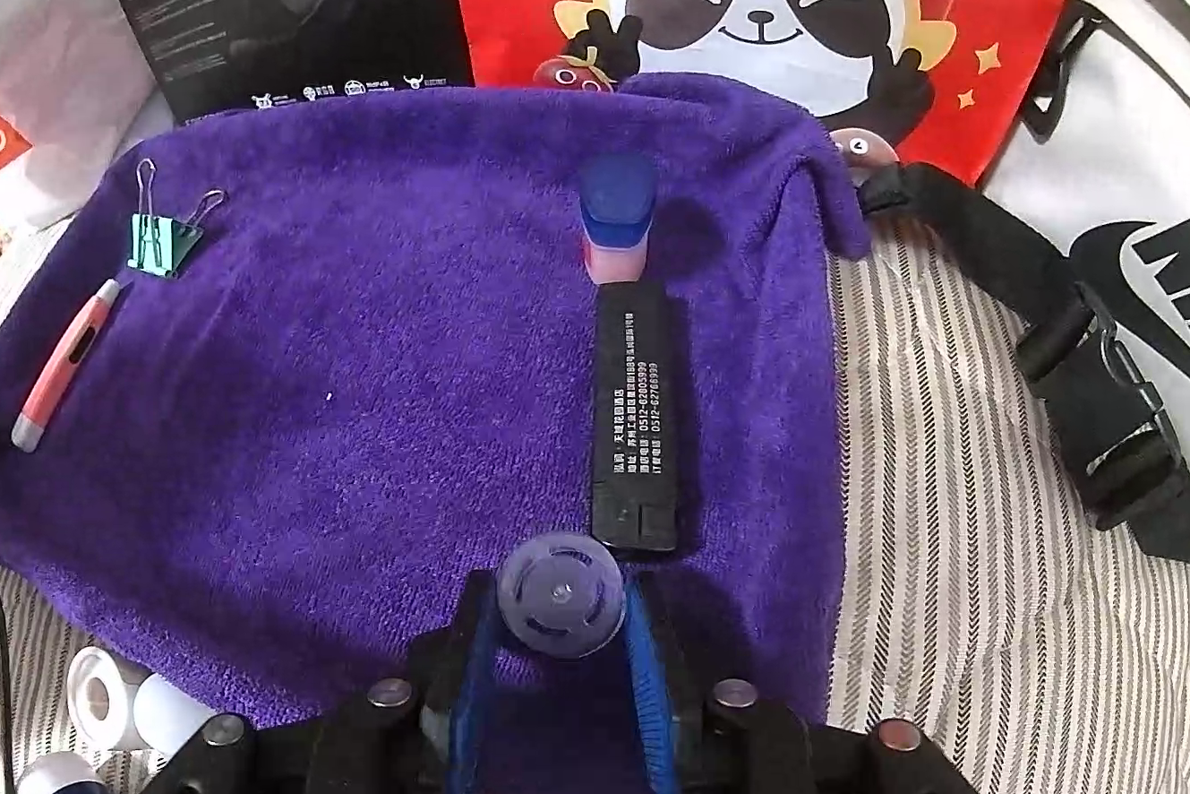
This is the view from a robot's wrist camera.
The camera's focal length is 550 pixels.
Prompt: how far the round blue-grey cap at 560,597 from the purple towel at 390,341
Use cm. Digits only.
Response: 9.7

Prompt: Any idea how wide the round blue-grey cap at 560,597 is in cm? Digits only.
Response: 2.7

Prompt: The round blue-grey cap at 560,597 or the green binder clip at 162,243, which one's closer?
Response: round blue-grey cap

